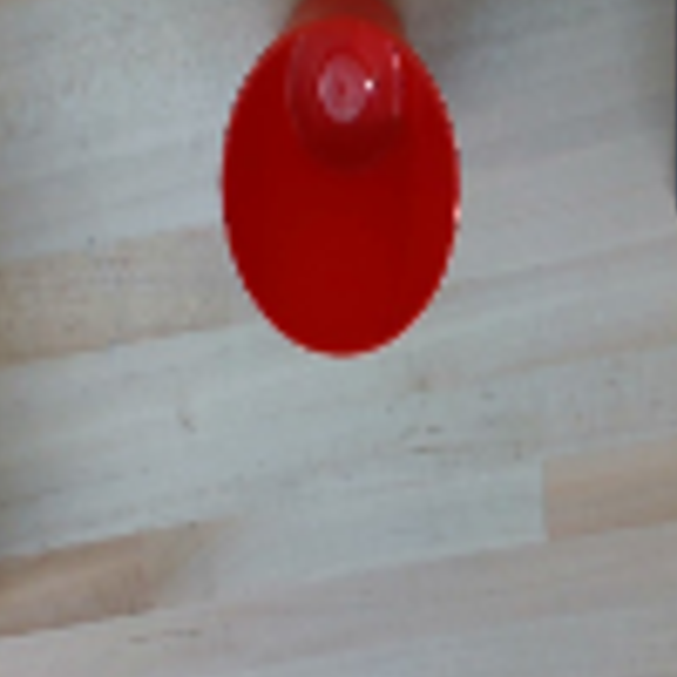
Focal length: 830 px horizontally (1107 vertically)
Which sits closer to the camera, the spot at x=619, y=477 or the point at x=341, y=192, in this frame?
point at x=341, y=192
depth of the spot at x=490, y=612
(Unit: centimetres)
41.0
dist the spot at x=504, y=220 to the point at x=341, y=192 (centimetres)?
7.0
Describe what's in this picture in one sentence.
A glossy red object with an oval outline is seen from above near the top of the view, over a pale surface of wood strips.
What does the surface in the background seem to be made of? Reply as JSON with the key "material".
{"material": "wood"}
